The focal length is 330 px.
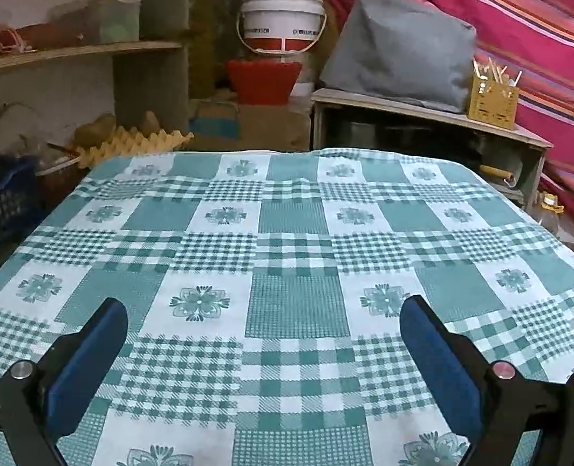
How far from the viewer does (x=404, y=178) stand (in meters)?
0.538

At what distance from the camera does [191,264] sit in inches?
12.09

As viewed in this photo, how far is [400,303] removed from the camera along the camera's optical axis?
10.86 inches

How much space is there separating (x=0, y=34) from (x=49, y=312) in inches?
19.76

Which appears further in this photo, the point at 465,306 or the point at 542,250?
the point at 542,250

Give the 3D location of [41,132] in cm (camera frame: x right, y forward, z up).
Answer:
(-52.0, 54.5, 20.7)

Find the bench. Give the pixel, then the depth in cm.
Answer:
[294,242], 35.3 cm

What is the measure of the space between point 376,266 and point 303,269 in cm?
7.3

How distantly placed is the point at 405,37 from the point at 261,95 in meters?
0.470

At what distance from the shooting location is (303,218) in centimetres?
39.8

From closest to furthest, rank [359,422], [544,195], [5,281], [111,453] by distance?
[111,453]
[359,422]
[5,281]
[544,195]

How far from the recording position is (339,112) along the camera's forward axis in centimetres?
100.6

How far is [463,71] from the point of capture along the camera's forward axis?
2.659 ft

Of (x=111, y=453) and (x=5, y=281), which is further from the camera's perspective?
(x=5, y=281)

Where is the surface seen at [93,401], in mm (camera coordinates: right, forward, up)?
(-120, 167, -112)

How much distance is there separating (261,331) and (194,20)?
96.6 centimetres

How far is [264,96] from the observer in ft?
2.891

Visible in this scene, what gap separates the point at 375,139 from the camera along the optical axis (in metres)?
1.008
